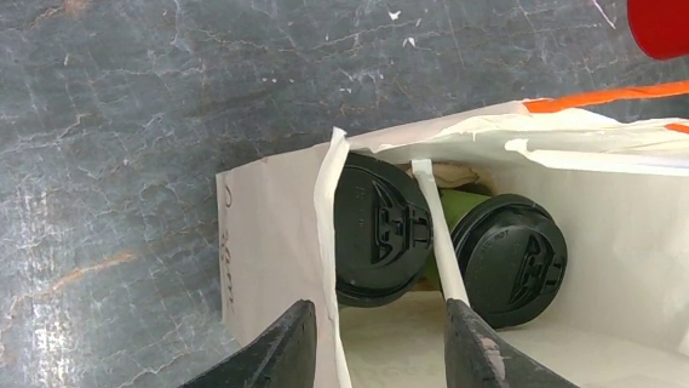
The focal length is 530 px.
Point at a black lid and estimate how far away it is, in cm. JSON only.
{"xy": [382, 211], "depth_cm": 29.7}
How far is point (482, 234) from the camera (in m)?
0.317
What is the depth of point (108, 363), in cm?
36.6
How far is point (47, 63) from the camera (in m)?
0.334
